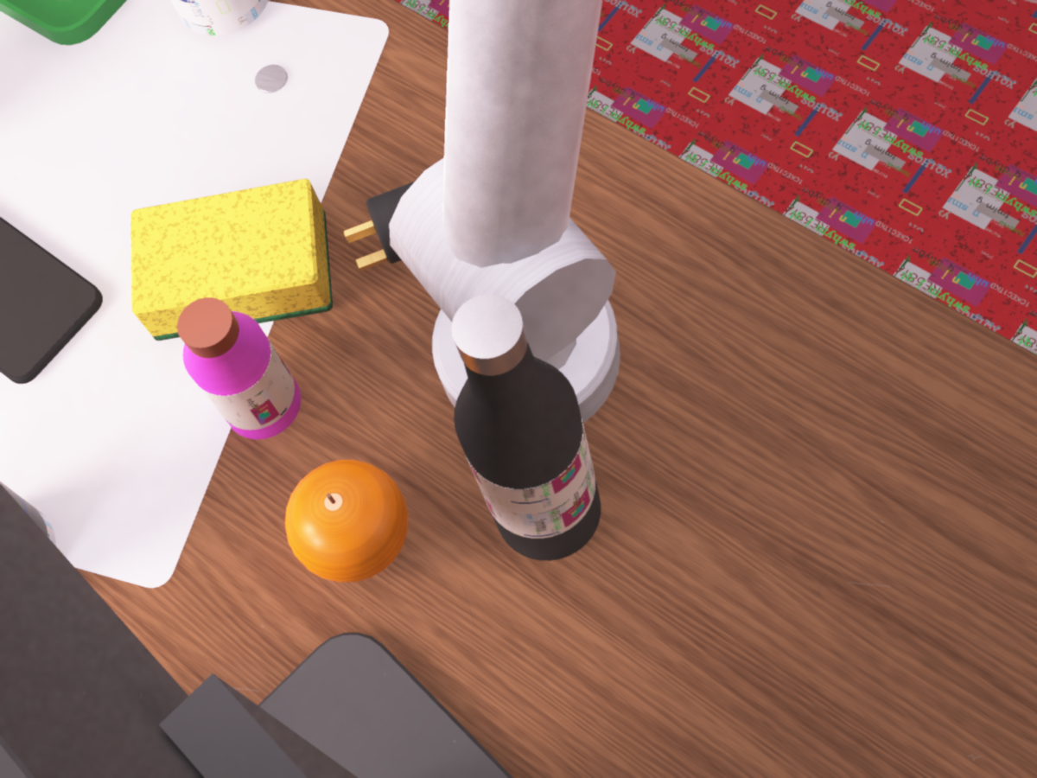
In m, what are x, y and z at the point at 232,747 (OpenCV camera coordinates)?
(-0.098, 0.123, 0.496)

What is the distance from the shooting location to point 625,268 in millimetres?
871

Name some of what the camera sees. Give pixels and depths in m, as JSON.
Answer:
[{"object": "sponge", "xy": [232, 256], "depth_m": 0.863}, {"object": "bottle", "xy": [523, 435], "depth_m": 0.660}]

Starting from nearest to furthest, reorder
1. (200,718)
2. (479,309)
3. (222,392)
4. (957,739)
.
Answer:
1. (200,718)
2. (479,309)
3. (957,739)
4. (222,392)

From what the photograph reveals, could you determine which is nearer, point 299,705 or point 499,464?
point 499,464

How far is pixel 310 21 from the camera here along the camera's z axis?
3.211 ft

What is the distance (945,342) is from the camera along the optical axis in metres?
0.824

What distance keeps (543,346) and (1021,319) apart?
1.192 meters

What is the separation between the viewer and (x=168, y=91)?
38.19 inches

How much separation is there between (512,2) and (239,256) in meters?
0.354

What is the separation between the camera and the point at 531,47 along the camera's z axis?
1.885 feet

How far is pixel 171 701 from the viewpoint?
0.595 m

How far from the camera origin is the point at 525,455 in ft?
2.196

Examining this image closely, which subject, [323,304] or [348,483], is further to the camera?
[323,304]

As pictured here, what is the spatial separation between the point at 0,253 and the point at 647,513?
1.468 feet

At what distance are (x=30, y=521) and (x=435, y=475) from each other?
232mm

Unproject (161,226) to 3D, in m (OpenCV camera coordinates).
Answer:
(-0.217, -0.099, 0.878)

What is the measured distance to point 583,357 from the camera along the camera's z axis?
0.811 metres
